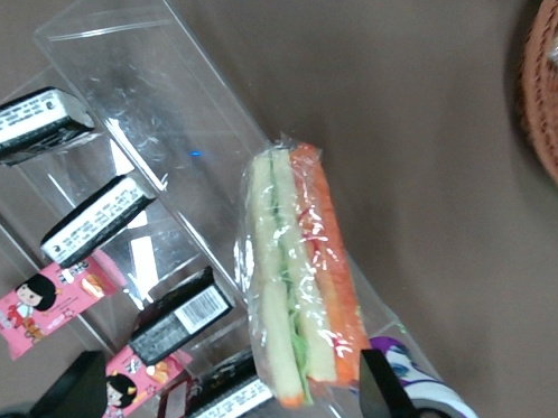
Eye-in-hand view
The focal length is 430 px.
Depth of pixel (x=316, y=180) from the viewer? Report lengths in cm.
25.8 centimetres
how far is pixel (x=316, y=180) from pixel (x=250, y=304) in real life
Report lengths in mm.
82 millimetres
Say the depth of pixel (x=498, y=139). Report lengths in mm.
457 millimetres
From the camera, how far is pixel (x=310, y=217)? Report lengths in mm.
241 millimetres
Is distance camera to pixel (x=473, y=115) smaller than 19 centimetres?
No
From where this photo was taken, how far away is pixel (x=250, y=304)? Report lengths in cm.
24.5 centimetres
